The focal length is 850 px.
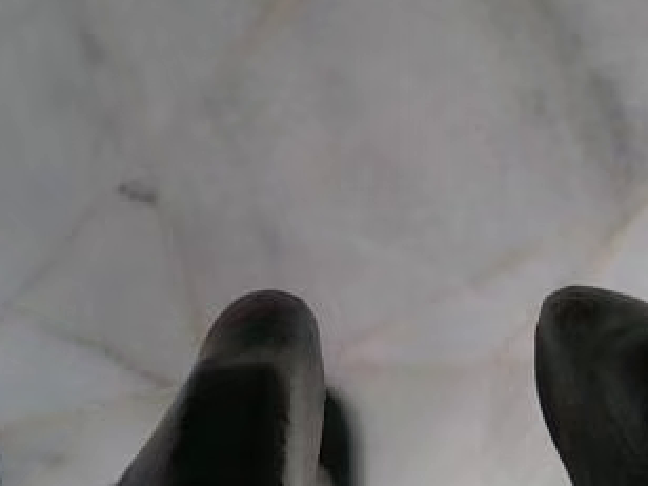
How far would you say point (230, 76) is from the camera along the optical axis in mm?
681

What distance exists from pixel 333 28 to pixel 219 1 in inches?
3.76

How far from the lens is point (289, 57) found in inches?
26.62

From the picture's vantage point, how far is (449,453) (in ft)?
2.086

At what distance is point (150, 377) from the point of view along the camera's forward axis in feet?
2.199

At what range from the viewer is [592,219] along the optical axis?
637 mm

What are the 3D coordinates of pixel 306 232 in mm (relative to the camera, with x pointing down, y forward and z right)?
(-7, 663, -13)

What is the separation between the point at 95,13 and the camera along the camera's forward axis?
0.701 metres

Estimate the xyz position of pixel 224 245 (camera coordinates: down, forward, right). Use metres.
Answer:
(0.002, 0.671, -0.078)

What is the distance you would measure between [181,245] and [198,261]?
19mm

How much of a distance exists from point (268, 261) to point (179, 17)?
21.1cm

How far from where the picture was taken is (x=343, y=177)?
663 millimetres

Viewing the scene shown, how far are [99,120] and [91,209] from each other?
72mm

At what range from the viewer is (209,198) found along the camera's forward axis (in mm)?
675

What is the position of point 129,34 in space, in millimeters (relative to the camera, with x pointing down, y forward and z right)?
(-169, 695, -157)

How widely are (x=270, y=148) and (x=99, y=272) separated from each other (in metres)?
0.169

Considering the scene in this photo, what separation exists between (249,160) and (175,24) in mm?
129

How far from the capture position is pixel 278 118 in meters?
0.673
